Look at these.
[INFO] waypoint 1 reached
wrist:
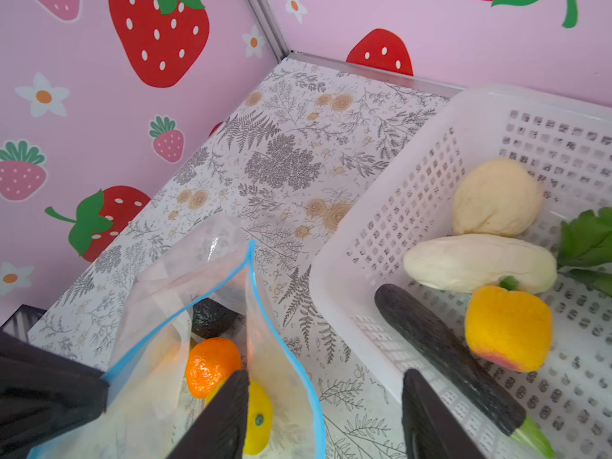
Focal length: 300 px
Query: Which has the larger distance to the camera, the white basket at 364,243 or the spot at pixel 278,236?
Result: the spot at pixel 278,236
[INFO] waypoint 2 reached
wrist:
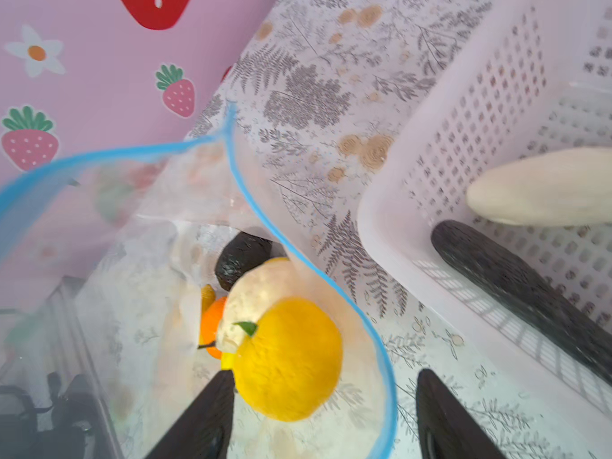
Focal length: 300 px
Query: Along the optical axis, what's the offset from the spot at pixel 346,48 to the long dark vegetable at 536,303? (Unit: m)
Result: -0.222 m
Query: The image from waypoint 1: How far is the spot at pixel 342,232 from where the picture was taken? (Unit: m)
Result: 0.275 m
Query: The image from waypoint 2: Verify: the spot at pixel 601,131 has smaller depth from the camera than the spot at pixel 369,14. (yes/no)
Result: yes
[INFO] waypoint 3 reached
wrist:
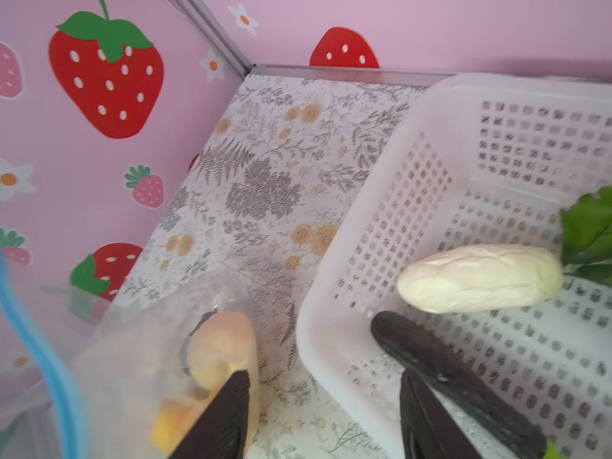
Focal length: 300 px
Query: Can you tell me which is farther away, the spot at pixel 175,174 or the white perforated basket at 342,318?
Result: the spot at pixel 175,174
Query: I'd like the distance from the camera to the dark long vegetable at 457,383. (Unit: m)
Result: 0.241 m
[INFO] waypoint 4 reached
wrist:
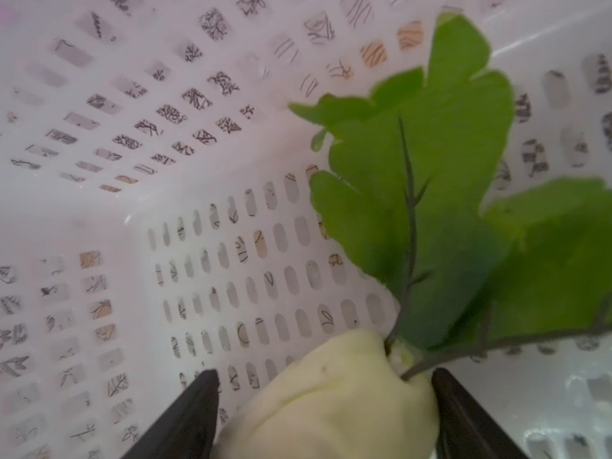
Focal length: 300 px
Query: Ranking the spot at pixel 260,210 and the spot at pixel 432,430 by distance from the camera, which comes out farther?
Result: the spot at pixel 260,210
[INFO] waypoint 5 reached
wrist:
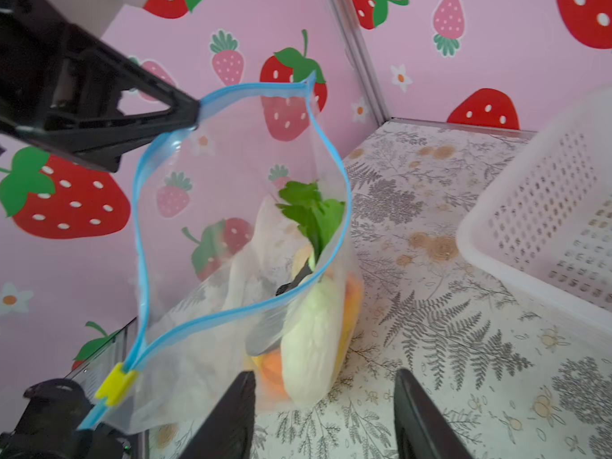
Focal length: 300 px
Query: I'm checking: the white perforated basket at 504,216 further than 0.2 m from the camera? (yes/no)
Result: yes
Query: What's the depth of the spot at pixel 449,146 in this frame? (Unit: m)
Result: 0.547 m
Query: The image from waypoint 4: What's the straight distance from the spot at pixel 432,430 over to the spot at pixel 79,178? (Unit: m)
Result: 0.149 m
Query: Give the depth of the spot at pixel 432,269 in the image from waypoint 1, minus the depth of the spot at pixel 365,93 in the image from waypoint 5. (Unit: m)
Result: -0.476 m
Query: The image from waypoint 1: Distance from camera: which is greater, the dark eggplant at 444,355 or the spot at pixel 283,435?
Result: the spot at pixel 283,435
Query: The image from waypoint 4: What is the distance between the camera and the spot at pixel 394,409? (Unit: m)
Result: 0.076 m
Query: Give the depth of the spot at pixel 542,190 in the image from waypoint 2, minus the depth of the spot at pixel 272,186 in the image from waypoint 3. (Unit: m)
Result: -0.274 m
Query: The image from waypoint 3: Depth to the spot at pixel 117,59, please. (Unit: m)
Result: 0.538 m
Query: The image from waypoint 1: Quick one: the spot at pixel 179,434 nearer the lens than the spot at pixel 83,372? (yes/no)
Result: no
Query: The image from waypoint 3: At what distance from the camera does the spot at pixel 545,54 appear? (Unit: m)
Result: 0.311 m
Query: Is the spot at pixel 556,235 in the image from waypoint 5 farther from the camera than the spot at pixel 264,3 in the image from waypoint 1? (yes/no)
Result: no
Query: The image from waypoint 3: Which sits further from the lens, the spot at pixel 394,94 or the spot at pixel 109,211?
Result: the spot at pixel 109,211
